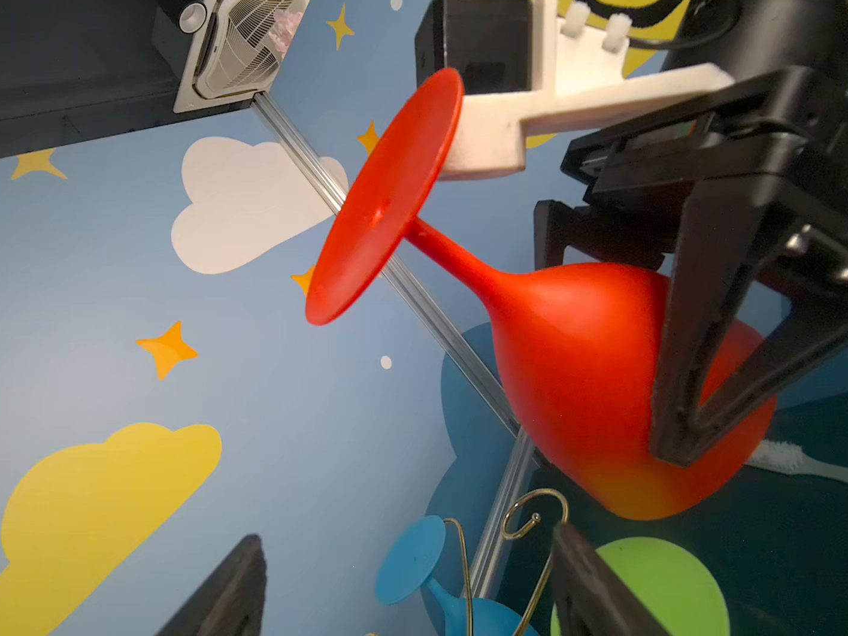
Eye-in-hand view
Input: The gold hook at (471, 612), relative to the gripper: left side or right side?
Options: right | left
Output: right
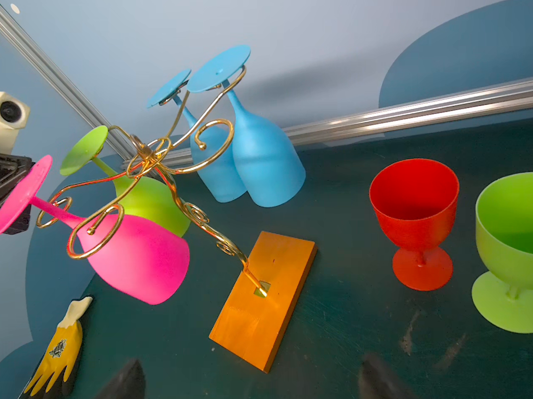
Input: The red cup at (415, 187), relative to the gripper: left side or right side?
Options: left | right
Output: right
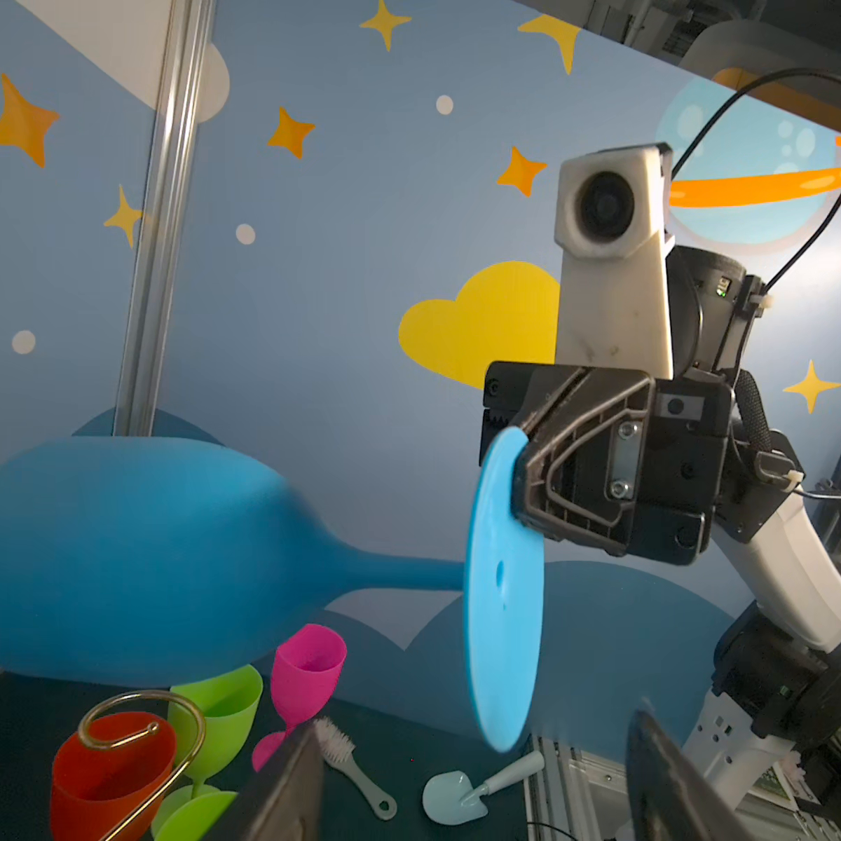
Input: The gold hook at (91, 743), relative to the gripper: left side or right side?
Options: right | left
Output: left
